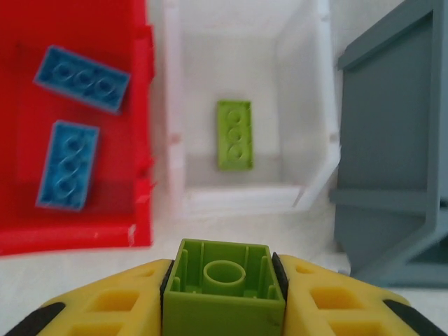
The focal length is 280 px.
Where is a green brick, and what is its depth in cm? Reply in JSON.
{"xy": [224, 283], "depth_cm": 8.0}
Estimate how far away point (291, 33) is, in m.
0.236
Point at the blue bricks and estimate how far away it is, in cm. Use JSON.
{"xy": [68, 164], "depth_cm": 20.9}
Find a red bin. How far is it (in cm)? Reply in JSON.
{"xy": [71, 239], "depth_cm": 19.0}
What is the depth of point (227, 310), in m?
0.069
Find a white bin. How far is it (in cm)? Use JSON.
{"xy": [241, 199], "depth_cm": 21.6}
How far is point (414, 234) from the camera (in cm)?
17.8
